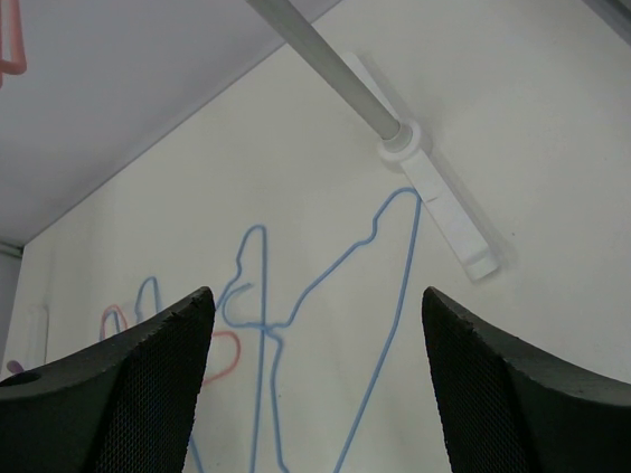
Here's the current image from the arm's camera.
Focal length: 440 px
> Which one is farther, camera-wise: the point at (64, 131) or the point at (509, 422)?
point at (64, 131)
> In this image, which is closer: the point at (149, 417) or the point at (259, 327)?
point at (149, 417)
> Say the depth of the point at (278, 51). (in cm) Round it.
74
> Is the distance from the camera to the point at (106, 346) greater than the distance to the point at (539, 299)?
No
